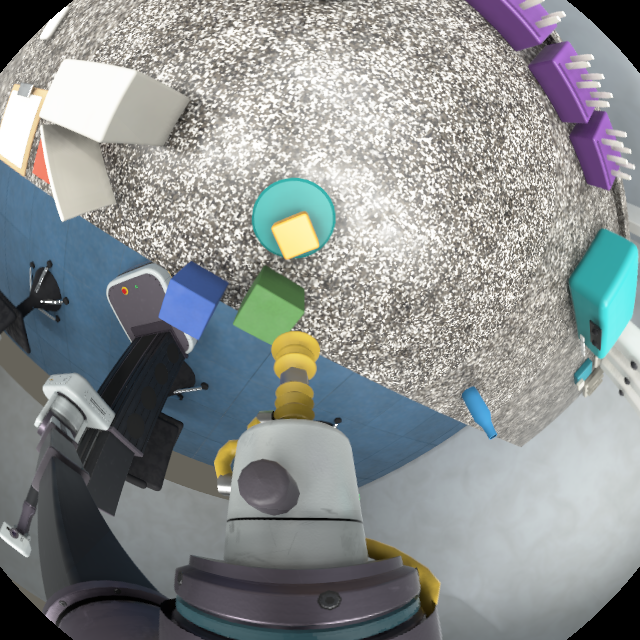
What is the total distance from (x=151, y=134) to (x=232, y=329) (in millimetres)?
1344

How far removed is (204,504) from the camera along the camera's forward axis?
3.319 m

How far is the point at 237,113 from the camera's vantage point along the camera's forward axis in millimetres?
279

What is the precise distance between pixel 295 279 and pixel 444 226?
0.309 m

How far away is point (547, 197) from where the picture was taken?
35.2 centimetres

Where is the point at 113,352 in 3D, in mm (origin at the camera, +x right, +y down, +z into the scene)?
(-1773, 279, 1550)

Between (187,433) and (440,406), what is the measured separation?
8.394 feet

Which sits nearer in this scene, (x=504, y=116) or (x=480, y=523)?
(x=504, y=116)

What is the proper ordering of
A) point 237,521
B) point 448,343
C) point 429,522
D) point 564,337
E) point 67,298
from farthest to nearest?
point 429,522, point 67,298, point 564,337, point 448,343, point 237,521

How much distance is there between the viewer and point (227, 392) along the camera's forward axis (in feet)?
5.981

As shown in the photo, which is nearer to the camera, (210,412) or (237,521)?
(237,521)

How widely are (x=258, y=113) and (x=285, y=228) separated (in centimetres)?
21.5

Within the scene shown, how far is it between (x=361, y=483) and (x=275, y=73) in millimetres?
4274

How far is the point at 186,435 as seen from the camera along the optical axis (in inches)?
87.51

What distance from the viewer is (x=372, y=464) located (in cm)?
278.1

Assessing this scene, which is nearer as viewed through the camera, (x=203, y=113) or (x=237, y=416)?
(x=203, y=113)

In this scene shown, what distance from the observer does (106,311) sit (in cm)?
133.9

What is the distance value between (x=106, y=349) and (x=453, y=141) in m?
2.492

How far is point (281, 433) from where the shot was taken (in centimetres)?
6.2

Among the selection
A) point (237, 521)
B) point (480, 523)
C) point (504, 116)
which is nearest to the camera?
point (237, 521)

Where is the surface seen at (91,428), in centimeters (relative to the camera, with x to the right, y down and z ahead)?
(-95.2, 45.2, 62.0)

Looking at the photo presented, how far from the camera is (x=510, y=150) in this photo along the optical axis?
0.306m

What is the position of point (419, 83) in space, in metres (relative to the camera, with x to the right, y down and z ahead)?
(0.172, -0.410, 0.253)
